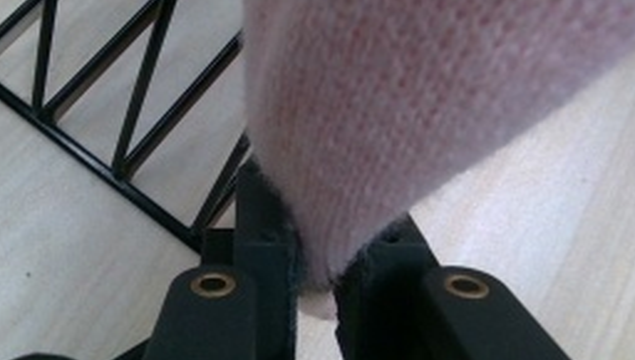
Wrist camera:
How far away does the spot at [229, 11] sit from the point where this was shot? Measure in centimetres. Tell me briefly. The distance between the lens and the spot at [229, 11] is 19.5 centimetres.
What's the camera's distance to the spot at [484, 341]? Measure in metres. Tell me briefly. Looking through the camera, the spot at [484, 341] is about 0.063 metres away.
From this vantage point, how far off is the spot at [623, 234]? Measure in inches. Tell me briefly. Measured from the camera, the spot at [623, 234] is 8.0 inches away.
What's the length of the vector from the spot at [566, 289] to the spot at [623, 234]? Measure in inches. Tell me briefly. The distance separating the spot at [566, 289] and the spot at [623, 234] is roughly 1.2 inches.
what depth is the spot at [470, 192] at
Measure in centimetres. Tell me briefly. The spot at [470, 192] sits 19.5 centimetres from the camera.
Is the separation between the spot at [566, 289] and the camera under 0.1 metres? no
